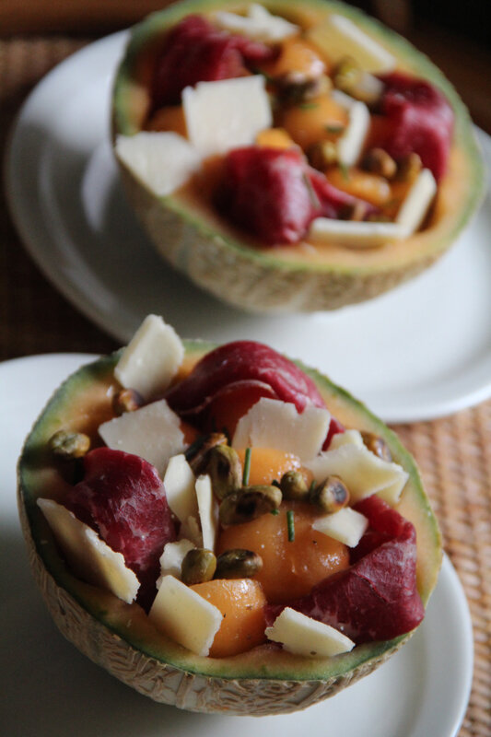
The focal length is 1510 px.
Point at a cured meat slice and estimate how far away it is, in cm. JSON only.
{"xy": [240, 386], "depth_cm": 48.0}
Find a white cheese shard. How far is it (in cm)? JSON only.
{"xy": [89, 553], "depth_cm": 43.6}
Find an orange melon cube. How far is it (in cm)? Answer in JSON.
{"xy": [236, 614], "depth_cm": 43.9}
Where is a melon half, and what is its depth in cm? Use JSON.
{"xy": [133, 625], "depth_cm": 43.7}
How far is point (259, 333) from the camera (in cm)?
64.1
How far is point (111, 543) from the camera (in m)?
0.444
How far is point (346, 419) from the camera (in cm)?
50.4
